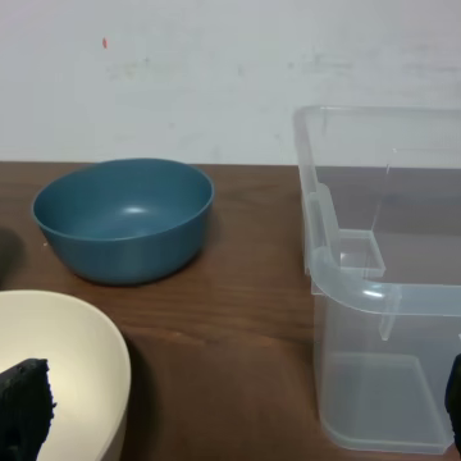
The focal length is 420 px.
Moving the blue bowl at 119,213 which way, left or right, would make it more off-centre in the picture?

Left

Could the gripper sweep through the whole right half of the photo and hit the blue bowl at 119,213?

No

